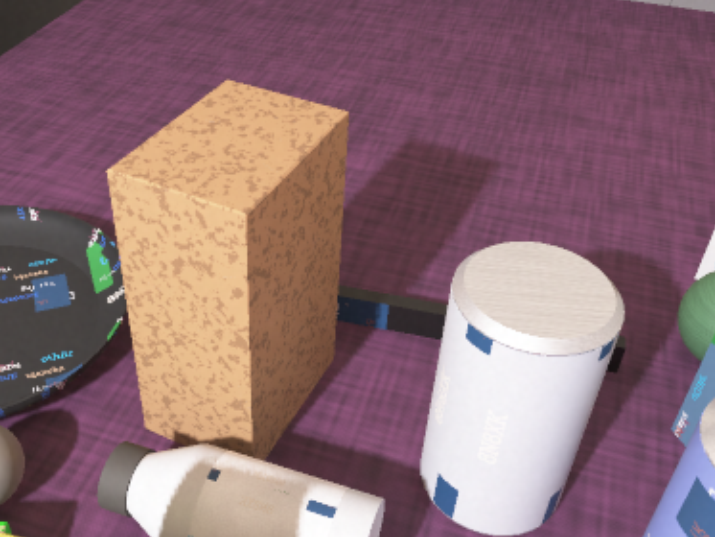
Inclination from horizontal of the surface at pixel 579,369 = 90 degrees
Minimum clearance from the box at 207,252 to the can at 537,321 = 67 millimeters
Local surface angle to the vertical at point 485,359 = 0 degrees
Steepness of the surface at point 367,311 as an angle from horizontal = 89 degrees
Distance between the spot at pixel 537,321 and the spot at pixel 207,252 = 127 millimeters
